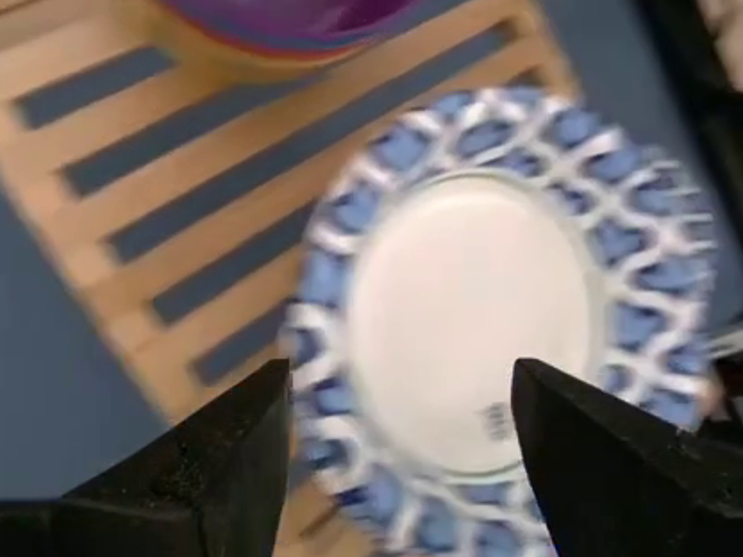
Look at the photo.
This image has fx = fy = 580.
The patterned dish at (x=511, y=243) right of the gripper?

yes

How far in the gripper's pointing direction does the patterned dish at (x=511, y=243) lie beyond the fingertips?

About 6.4in, forward only.

